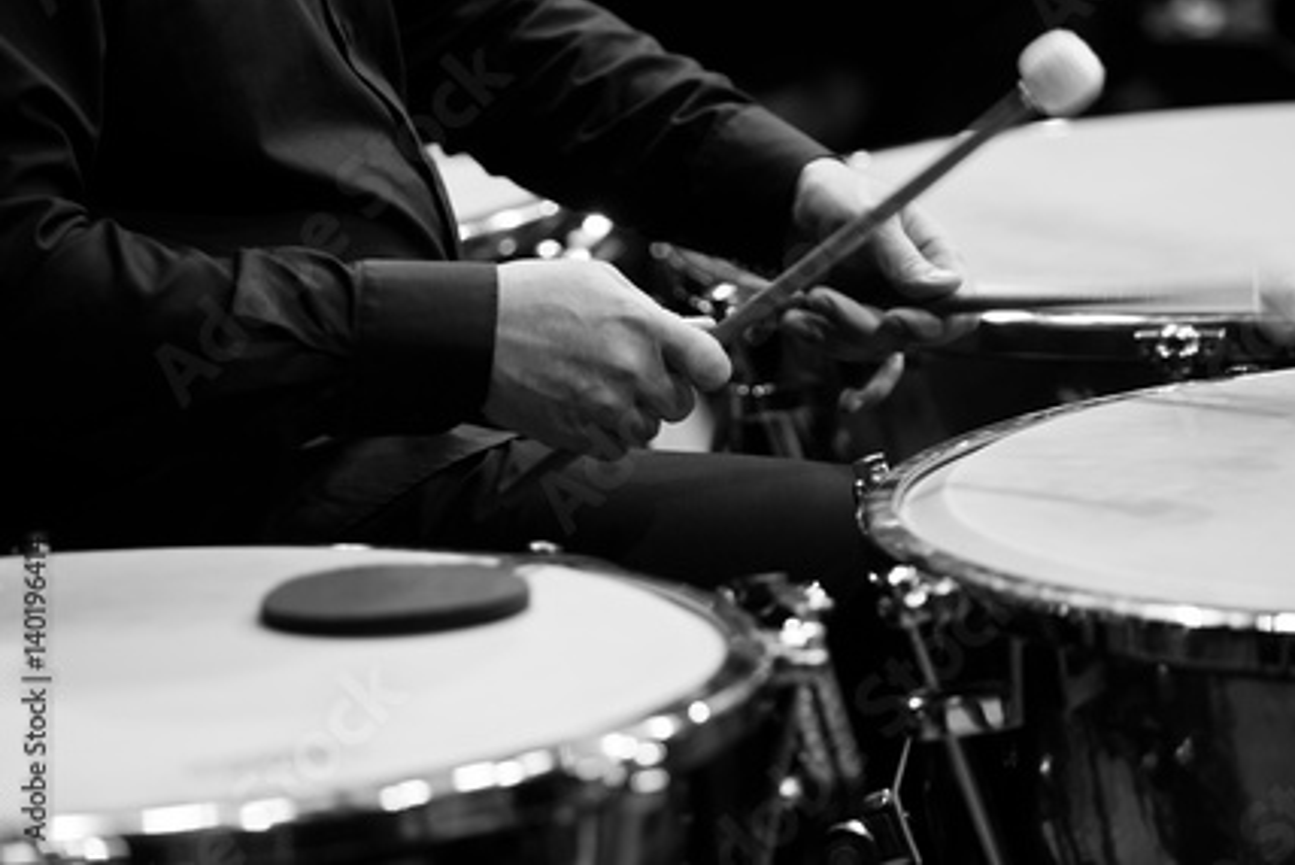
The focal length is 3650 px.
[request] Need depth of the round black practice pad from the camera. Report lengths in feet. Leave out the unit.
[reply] 5.0
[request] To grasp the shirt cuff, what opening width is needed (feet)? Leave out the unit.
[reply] 0.3
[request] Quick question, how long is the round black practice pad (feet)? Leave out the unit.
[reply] 0.4
